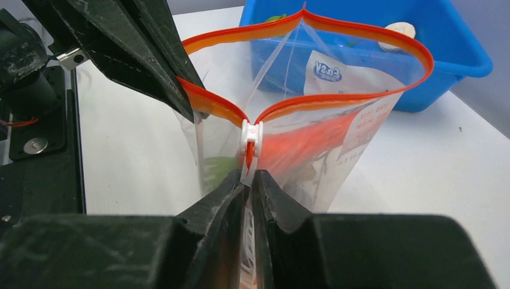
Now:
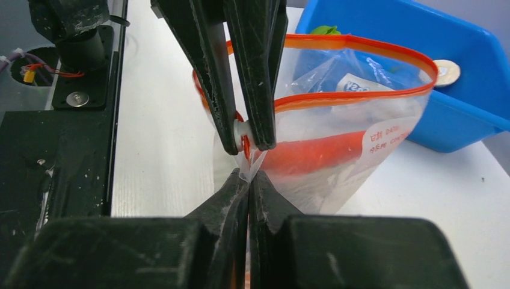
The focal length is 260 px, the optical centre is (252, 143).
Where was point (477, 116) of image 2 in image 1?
[435, 68]
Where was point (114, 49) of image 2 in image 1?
[67, 88]
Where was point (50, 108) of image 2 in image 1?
[9, 161]
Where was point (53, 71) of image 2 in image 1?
[7, 124]
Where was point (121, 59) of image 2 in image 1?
[76, 95]
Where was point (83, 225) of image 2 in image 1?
on the gripper
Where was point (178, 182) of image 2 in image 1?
[155, 204]
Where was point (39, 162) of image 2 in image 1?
[5, 219]
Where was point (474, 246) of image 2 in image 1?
[465, 196]
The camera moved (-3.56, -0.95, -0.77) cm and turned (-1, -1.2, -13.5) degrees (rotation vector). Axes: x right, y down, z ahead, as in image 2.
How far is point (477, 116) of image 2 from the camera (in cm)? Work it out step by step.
In image 1: (435, 68)
Lens distortion: small
With the camera's turn undone = (435, 68) rotated by (1, 1.2, 13.5) degrees = (457, 108)
Parallax in x = 457 − 477 = -20 px
Pixels from centre = 457 − 252 = 205 px
Depth = (focal length × move right − pixels from centre × move ahead) ÷ parallax = (260 × (-3.56) − 205 × (-0.77)) ÷ (-20) = (-925.6 − (-157.85)) ÷ (-20) = -767.75 ÷ (-20) = 38.4 cm
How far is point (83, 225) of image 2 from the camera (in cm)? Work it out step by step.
In image 1: it moves with the camera, so can't triangulate
Depth ≈ 3.4 cm
